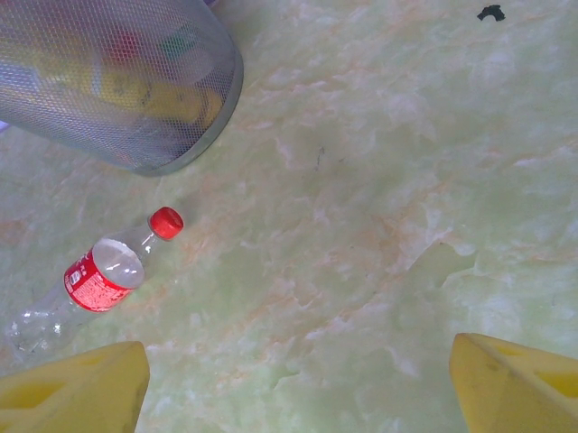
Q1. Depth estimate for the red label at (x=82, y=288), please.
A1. around 346 mm

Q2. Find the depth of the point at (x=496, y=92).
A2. around 276 mm

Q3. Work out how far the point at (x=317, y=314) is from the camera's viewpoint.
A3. around 288 mm

